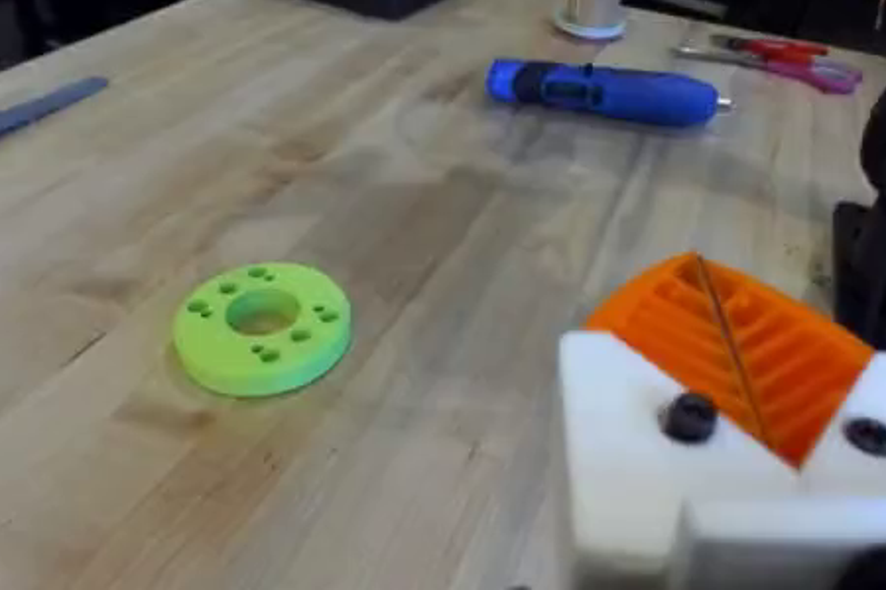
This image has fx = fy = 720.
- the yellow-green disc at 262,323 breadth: 88 mm
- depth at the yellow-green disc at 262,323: 396 mm
